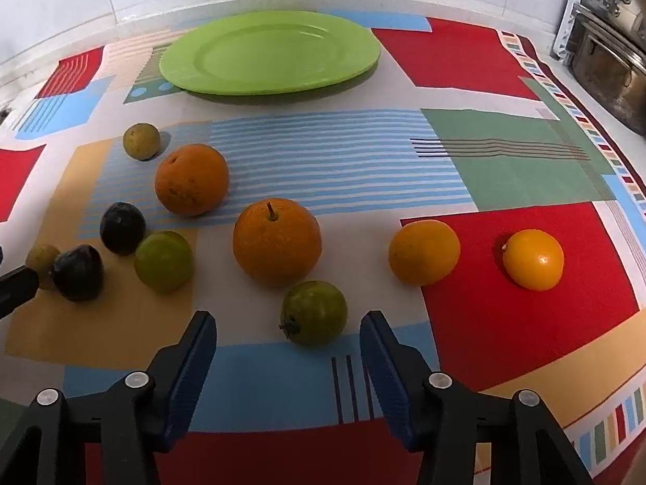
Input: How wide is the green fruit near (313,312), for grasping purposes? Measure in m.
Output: Approx. 0.026 m
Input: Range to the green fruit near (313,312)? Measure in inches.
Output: Approx. 4.7 in
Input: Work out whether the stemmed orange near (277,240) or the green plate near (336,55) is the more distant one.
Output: The green plate
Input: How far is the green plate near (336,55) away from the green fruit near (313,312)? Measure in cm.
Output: Approx. 25.9 cm
